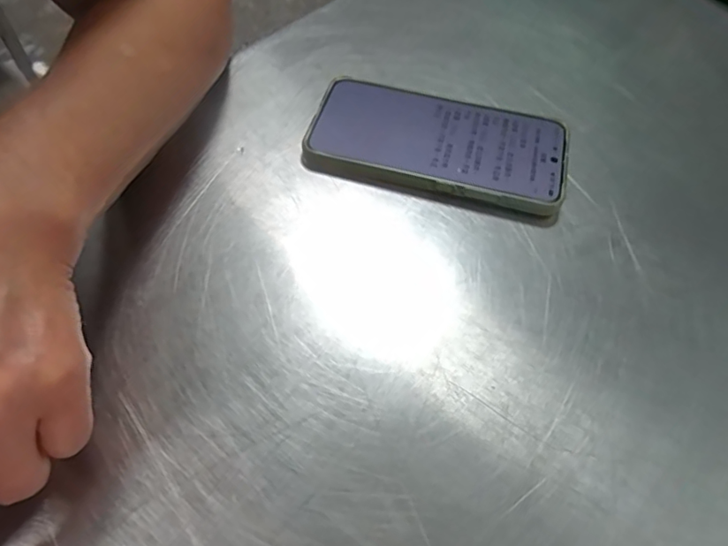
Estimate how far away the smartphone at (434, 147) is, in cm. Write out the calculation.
Edge pixels: (310, 122), (567, 175)
Real size across the line of sight ~ 16.4 cm
Apparent size = sqrt((567 - 310)**2 + (175 - 122)**2) = 262 px
Focal length ~ 520 px
Depth = focal length * real size / apparent size = 520 * 16.4 / 262 = 32.5 cm
